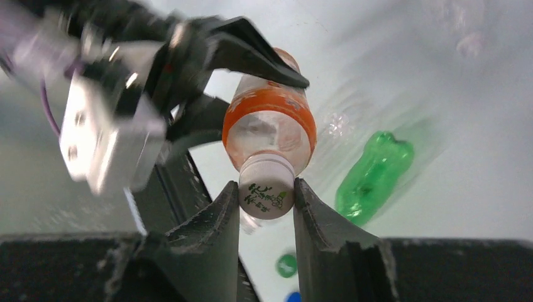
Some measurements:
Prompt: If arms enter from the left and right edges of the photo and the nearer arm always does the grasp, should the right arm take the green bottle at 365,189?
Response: yes

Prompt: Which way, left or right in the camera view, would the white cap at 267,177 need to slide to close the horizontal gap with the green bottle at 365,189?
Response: right

